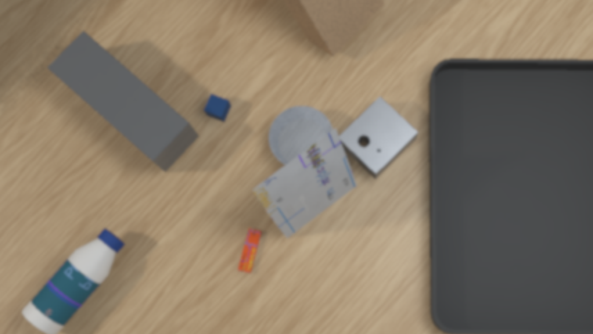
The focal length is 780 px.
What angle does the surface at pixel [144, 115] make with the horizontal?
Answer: 0 deg
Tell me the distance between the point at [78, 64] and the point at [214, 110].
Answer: 6.4 inches
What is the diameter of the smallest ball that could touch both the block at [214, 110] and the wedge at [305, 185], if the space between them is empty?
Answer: 5.0 inches
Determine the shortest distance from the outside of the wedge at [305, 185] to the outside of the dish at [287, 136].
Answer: 0.4 inches
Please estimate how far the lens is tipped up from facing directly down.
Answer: 14 deg
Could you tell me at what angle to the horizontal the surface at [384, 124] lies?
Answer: 0 deg
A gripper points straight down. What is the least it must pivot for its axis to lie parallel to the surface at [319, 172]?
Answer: 13 deg
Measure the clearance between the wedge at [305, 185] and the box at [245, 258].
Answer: 0.7 inches
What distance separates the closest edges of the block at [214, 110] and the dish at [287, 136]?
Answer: 2.4 inches
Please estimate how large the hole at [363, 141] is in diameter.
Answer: 0.6 inches
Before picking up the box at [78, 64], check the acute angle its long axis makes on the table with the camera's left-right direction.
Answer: 42 deg
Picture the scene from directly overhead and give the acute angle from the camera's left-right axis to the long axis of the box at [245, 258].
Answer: 75 deg
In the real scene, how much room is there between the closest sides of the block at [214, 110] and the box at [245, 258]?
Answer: 5.4 inches
